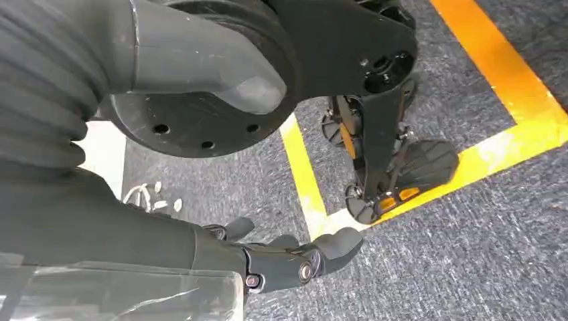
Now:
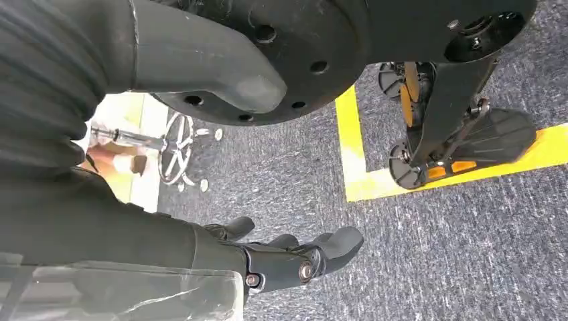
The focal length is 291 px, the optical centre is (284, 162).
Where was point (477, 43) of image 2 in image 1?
[387, 78]
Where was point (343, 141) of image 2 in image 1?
[301, 190]
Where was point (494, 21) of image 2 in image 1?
[394, 61]
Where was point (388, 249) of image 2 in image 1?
[361, 288]
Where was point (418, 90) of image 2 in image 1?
[353, 123]
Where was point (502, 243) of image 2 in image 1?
[458, 257]
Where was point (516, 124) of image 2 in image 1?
[440, 150]
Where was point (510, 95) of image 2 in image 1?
[430, 128]
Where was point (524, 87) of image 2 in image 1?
[439, 120]
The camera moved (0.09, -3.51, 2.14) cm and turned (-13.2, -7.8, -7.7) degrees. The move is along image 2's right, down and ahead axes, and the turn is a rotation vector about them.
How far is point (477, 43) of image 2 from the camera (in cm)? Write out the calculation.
Match in image 1: (387, 78)
Lens distortion: small
With the camera's turn undone = (387, 78) rotated by (13.2, 7.8, 7.7) degrees = (465, 11)
Disparity in y = 11 - 43 = -32 px
Pixels from centre = 11 - 162 = -151 px
Depth = (focal length * move down - pixels from centre * move ahead) / disparity = (291 * (-3.51) - (-151) * 2.14) / (-32) = (-1021.41 - (-323.14)) / (-32) = -698.27 / (-32) = 21.8 cm
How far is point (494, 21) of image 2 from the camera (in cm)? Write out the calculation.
Match in image 1: (394, 61)
Lens distortion: small
With the camera's turn undone = (394, 61) rotated by (13.2, 7.8, 7.7) degrees = (479, -11)
Disparity in y = -11 - 21 = -32 px
Pixels from centre = -11 - 162 = -173 px
Depth = (focal length * move down - pixels from centre * move ahead) / disparity = (291 * (-3.51) - (-173) * 2.14) / (-32) = (-1021.41 - (-370.22)) / (-32) = -651.19 / (-32) = 20.3 cm
